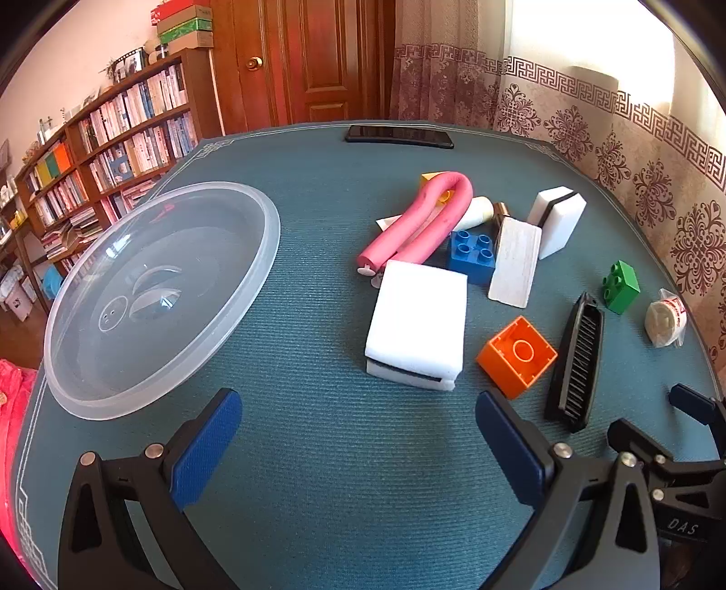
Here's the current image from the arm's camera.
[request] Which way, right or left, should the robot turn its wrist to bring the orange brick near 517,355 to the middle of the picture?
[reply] right
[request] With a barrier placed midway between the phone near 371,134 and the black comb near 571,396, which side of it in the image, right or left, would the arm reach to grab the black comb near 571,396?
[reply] right
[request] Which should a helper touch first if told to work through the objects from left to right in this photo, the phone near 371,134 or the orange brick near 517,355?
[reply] the phone
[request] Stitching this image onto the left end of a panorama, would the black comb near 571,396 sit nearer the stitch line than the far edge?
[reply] yes
